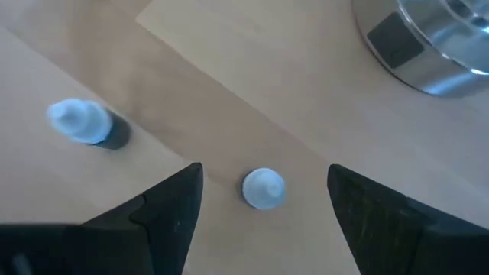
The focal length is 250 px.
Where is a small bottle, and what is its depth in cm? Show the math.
Pixel: (263, 188)
Edge pixels: (241, 188), (286, 188)
Size in the image = 286 − 241 = 45 px
True size ≈ 2.5 cm
Depth = focal length × true size / size in the image = 250 × 2.5 / 45 = 13.9 cm
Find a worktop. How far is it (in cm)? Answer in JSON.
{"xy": [229, 76], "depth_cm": 15.2}
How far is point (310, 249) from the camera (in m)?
0.139
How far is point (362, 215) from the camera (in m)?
0.081
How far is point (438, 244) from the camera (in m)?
0.054
